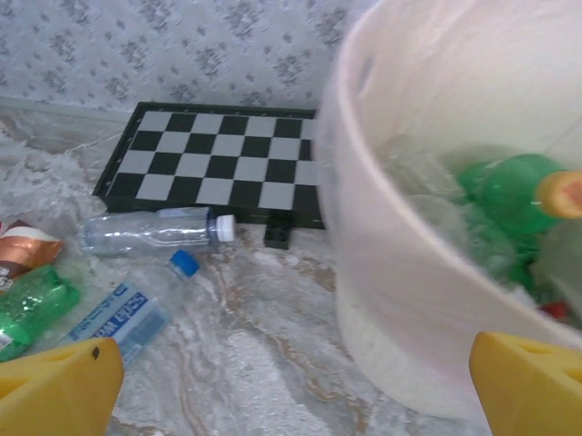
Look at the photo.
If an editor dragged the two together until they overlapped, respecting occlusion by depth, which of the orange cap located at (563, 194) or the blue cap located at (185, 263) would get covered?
the blue cap
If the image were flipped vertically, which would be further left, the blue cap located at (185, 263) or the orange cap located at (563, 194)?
the blue cap
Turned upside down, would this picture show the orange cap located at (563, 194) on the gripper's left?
yes
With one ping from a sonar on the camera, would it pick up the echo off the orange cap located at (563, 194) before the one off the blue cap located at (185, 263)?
yes
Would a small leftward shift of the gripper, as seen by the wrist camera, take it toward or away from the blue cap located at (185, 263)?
toward
